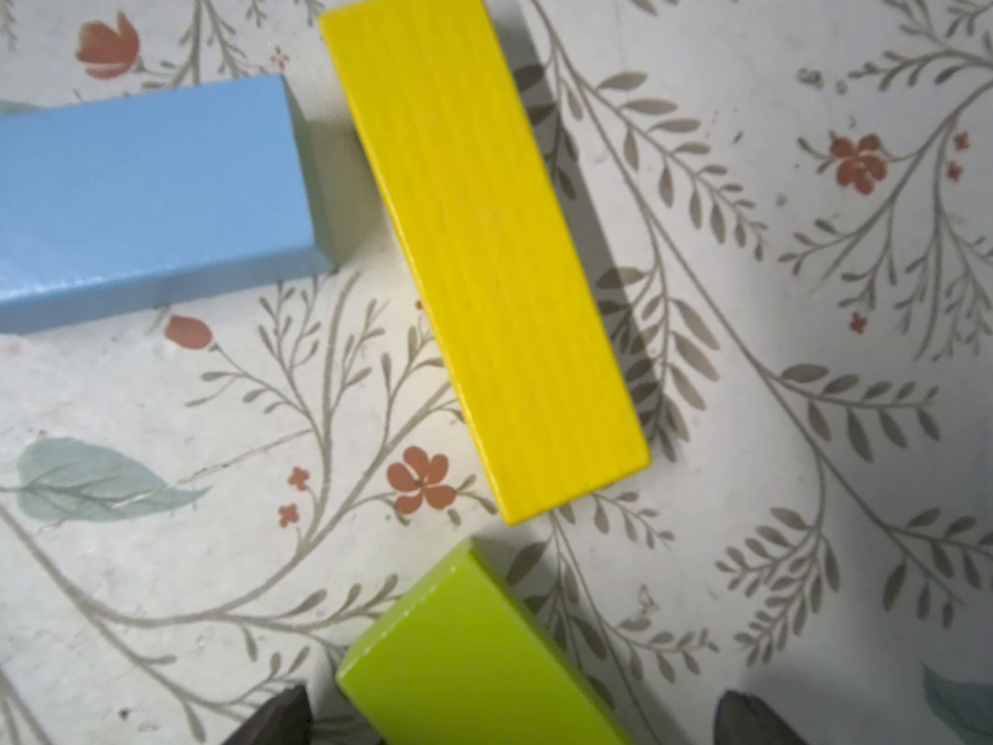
Question: Is 1.9 cm of forward travel too little to carry the fingertips to the point where they line up with the yellow block at (441, 119)?
Options: Yes | No
Answer: Yes

Question: Considering only the image's vertical axis, to reach the yellow block at (441, 119), which way does the green block at (508, 738) need to move?
Options: down | up
Answer: up

Question: in the photo, which way should the gripper shift sideways to get out of the way of the yellow block at (441, 119)?
Options: left | right
Answer: right

